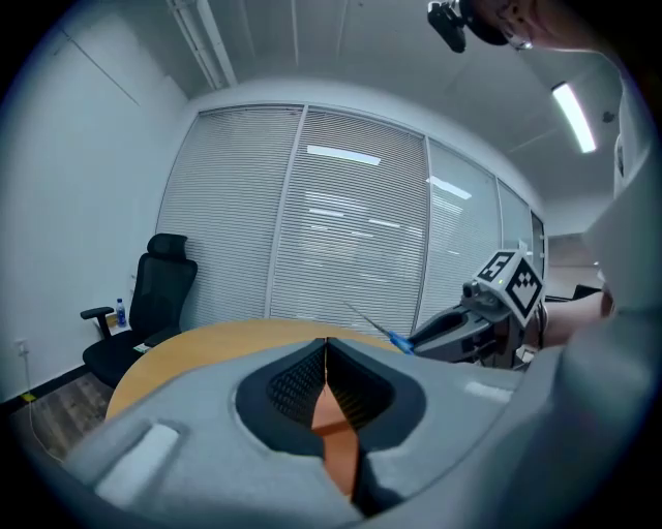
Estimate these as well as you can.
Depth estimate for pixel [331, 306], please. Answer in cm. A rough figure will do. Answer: Pixel [331, 306] sits about 105 cm away.
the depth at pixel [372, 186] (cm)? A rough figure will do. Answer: It's roughly 107 cm from the lens.
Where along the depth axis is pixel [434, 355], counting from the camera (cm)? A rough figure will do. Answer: Roughly 14 cm.
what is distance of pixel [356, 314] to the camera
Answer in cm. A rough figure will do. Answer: I'd estimate 107 cm.
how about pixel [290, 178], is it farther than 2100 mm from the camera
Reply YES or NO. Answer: NO
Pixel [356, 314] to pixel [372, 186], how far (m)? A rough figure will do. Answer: Just about 0.95 m.
